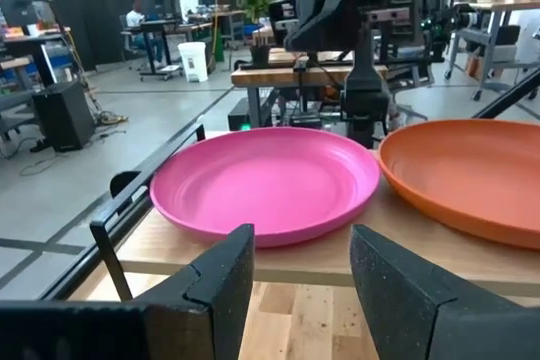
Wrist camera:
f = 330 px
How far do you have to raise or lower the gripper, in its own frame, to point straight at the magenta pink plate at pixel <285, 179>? 2 inches down
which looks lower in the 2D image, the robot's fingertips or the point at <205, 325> the point at <205, 325>
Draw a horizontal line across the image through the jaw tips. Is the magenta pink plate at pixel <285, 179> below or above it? above
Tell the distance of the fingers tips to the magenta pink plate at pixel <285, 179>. around 8 inches
